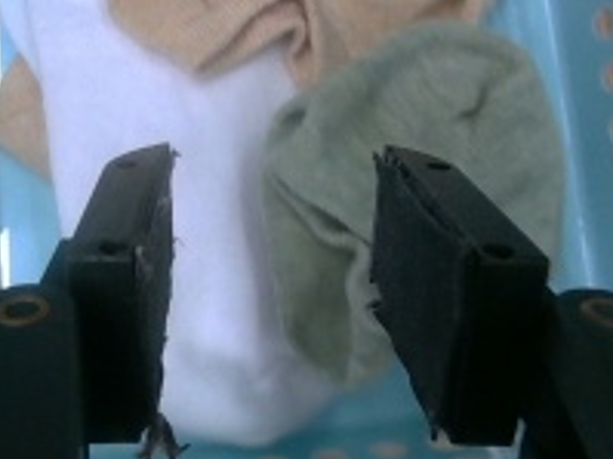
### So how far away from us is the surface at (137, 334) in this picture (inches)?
About 3 inches.

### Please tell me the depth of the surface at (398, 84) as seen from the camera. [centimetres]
About 16 centimetres.

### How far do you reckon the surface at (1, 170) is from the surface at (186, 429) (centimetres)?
About 9 centimetres.

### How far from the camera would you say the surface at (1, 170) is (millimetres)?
About 181 millimetres.

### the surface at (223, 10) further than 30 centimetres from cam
No.

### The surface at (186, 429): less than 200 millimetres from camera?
Yes.

